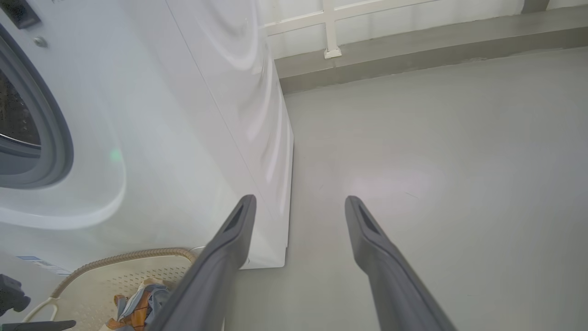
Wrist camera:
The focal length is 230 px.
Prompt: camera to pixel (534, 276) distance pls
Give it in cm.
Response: Estimated at 32.7 cm.

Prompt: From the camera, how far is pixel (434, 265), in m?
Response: Looks like 0.376 m.

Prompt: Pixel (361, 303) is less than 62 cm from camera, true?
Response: Yes.

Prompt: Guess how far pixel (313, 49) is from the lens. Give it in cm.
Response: It's about 98.0 cm away.

